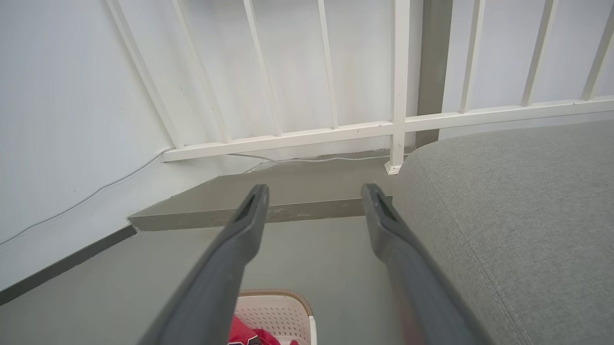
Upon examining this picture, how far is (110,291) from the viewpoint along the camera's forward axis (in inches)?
26.50

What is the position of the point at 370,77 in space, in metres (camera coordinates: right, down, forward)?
(0.246, -0.373, 0.924)

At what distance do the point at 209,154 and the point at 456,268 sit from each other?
81.5 centimetres

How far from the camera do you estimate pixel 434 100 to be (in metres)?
0.90

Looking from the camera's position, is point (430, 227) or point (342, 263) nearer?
point (430, 227)

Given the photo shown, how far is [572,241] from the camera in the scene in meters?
0.21

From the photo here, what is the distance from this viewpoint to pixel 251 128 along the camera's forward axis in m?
1.05

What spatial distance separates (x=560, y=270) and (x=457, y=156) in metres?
0.22

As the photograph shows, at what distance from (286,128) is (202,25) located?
486mm

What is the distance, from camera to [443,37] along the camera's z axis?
30.96 inches

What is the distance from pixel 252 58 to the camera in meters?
0.90

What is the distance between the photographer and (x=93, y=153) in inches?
29.33

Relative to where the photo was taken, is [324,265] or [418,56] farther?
[418,56]

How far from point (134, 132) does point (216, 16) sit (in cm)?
50.6

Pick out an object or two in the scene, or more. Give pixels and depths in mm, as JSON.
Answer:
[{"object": "basket", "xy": [278, 311], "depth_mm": 457}]

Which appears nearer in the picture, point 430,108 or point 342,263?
point 342,263

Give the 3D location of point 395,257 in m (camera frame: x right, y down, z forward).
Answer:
(0.028, 0.027, 0.074)

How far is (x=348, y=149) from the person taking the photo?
1.05 meters
